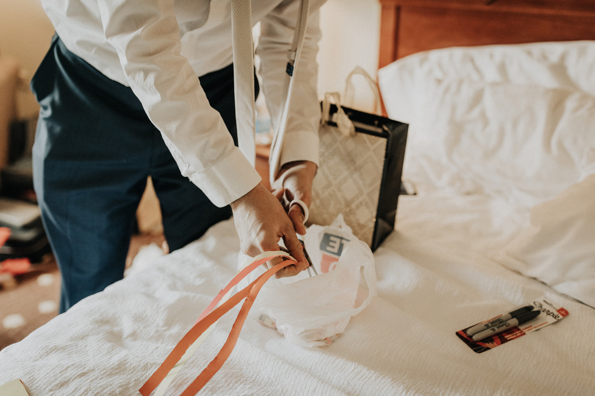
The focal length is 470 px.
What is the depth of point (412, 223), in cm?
126.6
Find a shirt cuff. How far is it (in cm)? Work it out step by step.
Pixel: (227, 179)
Edge pixels: (200, 189), (255, 169)
Size in pixels = sqrt((255 - 200)**2 + (189 - 169)**2) = 59 px
Physical size ~ 10.0 cm
Distance from the camera = focal length * physical size / size in pixels = 470 * 10.0 / 59 = 79.7 cm
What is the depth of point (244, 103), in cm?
88.7
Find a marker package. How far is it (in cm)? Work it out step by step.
Pixel: (516, 330)
Edge pixels: (467, 345), (563, 308)
Size in pixels = sqrt((563 - 467)**2 + (345 - 308)**2) = 103 px
Physical size ~ 19.9 cm
Distance from the camera = focal length * physical size / size in pixels = 470 * 19.9 / 103 = 90.8 cm
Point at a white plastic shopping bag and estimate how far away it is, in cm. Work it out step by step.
Pixel: (323, 290)
Edge pixels: (283, 334), (361, 241)
Size in pixels = sqrt((361 - 283)**2 + (334 - 241)**2) = 121 px
Physical size ~ 22.5 cm
Distance from the camera = focal length * physical size / size in pixels = 470 * 22.5 / 121 = 87.4 cm
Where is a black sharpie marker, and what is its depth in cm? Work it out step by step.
Pixel: (506, 325)
Edge pixels: (472, 339), (541, 311)
Size in pixels = sqrt((541 - 472)**2 + (339 - 311)**2) = 74 px
Physical size ~ 14.0 cm
Distance from the camera = focal length * physical size / size in pixels = 470 * 14.0 / 74 = 88.9 cm
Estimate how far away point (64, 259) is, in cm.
115.5
